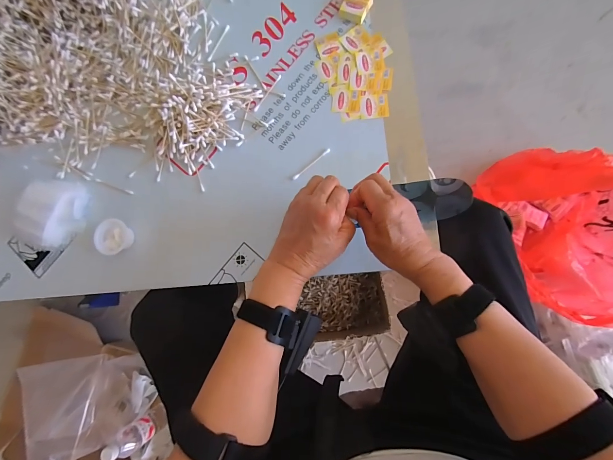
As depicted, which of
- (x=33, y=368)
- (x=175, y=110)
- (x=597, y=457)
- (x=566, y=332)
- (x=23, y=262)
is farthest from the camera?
(x=33, y=368)

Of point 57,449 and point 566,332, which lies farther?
point 57,449

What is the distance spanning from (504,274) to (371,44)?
1.293 ft

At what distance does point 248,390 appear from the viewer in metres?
0.258

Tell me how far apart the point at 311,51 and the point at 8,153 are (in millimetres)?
542

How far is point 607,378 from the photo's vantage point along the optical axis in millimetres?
551

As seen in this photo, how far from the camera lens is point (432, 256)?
0.304 m

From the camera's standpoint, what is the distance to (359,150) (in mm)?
445

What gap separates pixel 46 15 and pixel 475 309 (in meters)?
0.754

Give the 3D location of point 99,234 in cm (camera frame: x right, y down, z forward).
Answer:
(-31.5, 0.8, 44.4)

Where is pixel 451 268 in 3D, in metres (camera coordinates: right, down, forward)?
(0.149, 0.040, 0.295)

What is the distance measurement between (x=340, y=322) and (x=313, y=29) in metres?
0.662

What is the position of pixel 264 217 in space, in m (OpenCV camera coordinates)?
(-0.065, -0.018, 0.450)

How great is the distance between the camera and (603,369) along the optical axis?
55.7cm

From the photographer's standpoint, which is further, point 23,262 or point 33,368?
point 33,368

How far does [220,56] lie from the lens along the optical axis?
0.487 m

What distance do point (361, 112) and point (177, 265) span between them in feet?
1.214

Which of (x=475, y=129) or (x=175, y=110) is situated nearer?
(x=175, y=110)

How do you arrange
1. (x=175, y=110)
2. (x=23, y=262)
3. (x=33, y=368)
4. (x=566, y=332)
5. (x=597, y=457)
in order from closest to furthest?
1. (x=597, y=457)
2. (x=175, y=110)
3. (x=23, y=262)
4. (x=566, y=332)
5. (x=33, y=368)

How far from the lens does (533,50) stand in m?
0.865

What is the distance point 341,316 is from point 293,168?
1.581ft

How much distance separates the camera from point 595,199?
0.723 meters

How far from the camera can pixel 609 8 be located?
0.854 m
